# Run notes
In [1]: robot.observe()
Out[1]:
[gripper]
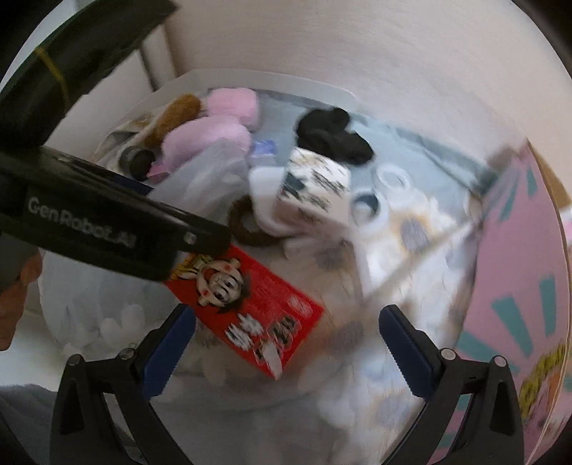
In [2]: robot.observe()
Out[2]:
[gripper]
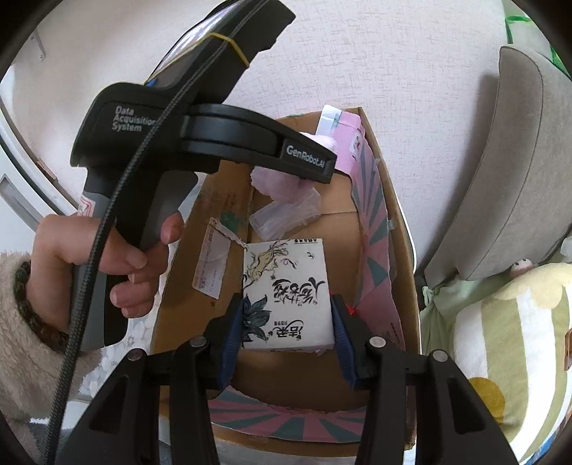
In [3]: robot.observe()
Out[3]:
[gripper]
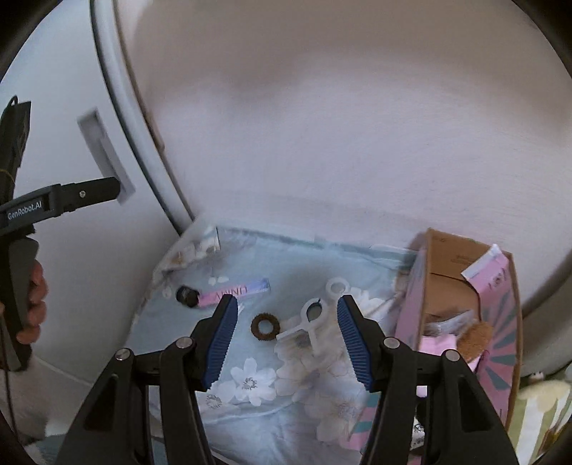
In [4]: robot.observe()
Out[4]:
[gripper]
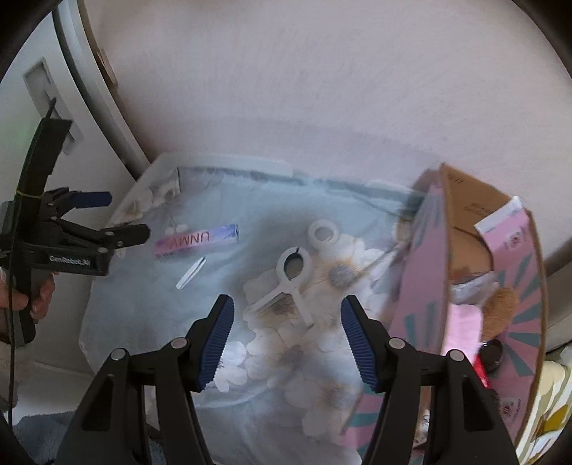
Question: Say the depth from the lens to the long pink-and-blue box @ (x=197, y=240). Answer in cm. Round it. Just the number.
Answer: 27

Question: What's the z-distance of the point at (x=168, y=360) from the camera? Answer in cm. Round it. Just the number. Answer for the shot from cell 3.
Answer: 6

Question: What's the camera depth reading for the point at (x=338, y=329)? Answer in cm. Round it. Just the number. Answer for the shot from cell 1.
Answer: 14

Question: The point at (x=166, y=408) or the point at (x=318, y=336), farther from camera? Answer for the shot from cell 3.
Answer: point at (x=318, y=336)

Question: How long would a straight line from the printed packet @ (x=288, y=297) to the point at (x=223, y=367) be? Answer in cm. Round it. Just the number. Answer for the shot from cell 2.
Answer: 5

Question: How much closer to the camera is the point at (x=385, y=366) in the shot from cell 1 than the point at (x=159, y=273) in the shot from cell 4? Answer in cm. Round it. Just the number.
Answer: 13

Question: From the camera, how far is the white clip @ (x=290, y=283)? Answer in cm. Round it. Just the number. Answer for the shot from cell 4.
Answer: 24

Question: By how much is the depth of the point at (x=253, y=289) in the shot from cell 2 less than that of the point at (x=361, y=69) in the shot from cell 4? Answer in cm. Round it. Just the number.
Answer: 4

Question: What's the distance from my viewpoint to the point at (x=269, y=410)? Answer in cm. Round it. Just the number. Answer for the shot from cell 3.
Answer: 24

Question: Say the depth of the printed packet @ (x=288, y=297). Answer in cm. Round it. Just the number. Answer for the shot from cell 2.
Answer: 11

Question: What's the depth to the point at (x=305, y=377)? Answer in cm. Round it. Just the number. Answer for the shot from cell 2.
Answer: 17

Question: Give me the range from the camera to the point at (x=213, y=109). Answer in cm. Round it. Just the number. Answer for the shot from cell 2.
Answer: 7

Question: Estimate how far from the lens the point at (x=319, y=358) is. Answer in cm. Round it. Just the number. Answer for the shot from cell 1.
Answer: 13

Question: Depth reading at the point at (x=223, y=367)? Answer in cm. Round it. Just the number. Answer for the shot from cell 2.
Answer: 6

